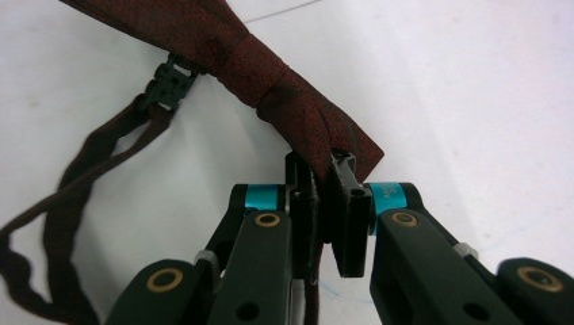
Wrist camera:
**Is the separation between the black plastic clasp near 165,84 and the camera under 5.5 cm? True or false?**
False

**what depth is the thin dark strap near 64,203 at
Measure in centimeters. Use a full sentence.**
Along the camera's viewing axis, the thin dark strap near 64,203 is 10.5 cm out.

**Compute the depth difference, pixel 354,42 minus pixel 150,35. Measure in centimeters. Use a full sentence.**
Subtracting the depth of pixel 150,35 from that of pixel 354,42 gives 4.6 cm.

